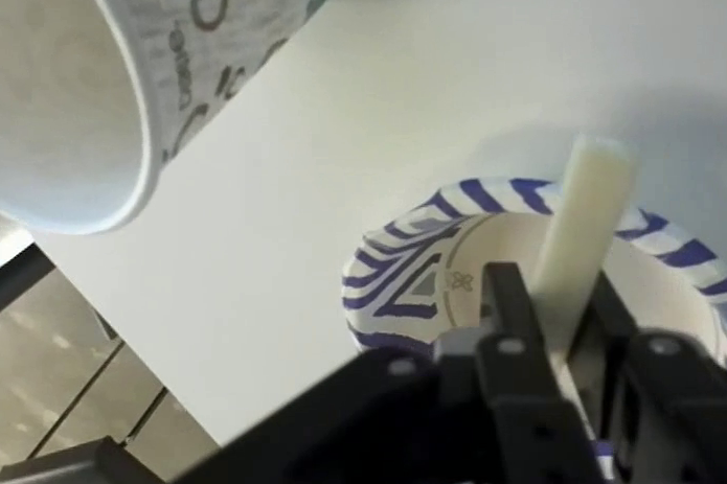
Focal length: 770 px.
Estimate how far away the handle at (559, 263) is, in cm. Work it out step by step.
Actual span: about 1.2 cm
Opposite edges: (537, 258), (599, 274)
Span in pixels = sqrt((599 - 537)^2 + (274 - 258)^2) = 64 px
Depth = focal length * actual span / span in pixels = 770 * 1.2 / 64 = 14.4 cm
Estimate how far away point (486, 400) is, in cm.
11.0
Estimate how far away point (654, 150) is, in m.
0.23
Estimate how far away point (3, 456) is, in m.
2.98
